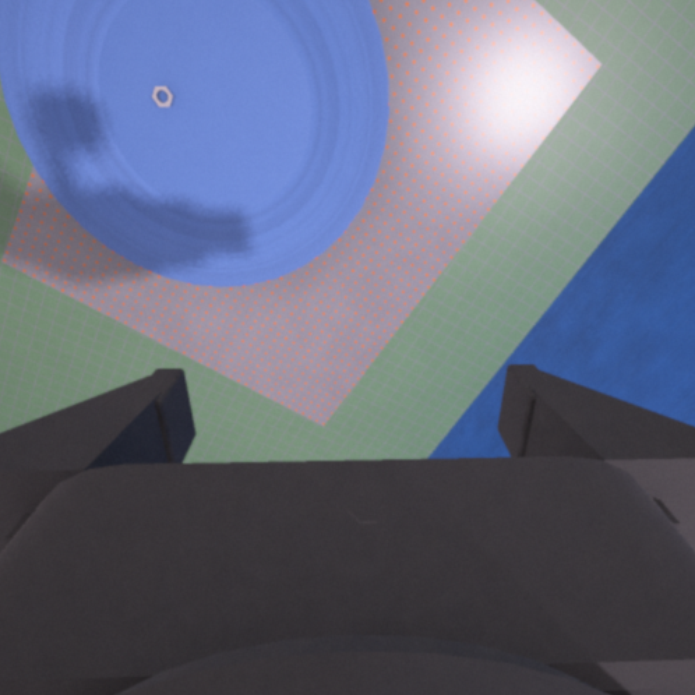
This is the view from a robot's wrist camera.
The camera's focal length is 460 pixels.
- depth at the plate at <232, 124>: 35 cm
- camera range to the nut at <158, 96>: 34 cm
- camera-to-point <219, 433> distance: 49 cm
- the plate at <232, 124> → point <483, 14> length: 20 cm
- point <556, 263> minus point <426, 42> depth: 7 cm
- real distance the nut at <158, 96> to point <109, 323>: 20 cm
